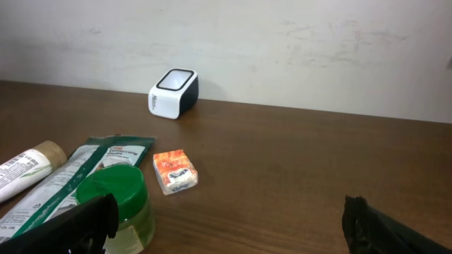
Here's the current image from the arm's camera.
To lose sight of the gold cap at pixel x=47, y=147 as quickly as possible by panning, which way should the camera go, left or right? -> right
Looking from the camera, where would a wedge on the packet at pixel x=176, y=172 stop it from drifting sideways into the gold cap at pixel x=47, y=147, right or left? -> left
